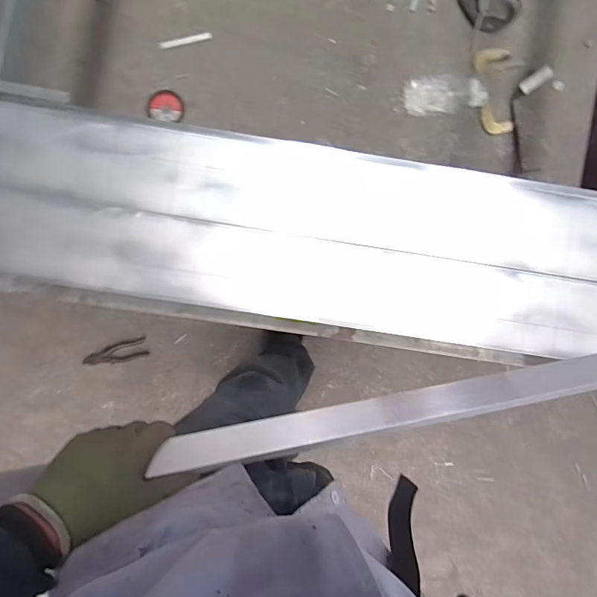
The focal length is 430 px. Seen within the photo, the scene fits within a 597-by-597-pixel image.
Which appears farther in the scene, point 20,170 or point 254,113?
point 254,113

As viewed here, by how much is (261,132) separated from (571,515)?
149.3 centimetres

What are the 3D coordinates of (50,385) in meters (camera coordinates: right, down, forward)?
(-0.730, 0.256, 1.258)

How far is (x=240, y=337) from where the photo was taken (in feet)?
4.150

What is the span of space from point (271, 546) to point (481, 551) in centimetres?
130.1

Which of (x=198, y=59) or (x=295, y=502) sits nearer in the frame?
(x=295, y=502)

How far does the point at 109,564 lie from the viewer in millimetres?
363

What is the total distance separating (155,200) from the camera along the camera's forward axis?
2.521ft

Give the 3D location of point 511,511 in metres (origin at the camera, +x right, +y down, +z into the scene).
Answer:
(0.660, 0.658, 1.321)

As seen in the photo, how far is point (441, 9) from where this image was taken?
1.241 meters

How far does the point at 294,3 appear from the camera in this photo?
4.005 feet

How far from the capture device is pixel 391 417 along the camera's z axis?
512mm

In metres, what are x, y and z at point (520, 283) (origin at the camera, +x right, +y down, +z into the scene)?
(0.404, -0.028, 0.776)

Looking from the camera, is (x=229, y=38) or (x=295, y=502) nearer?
(x=295, y=502)

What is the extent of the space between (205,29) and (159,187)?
30.09 inches

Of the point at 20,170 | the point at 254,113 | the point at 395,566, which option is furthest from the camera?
the point at 254,113

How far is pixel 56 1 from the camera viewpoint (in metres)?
1.194

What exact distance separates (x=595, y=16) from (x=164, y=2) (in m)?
1.261

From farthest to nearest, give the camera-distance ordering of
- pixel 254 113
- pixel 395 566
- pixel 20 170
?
pixel 254 113, pixel 20 170, pixel 395 566

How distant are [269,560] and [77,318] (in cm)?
111.2

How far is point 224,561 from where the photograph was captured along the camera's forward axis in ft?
1.012

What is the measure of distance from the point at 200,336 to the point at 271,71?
0.810 meters

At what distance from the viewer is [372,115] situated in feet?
4.159
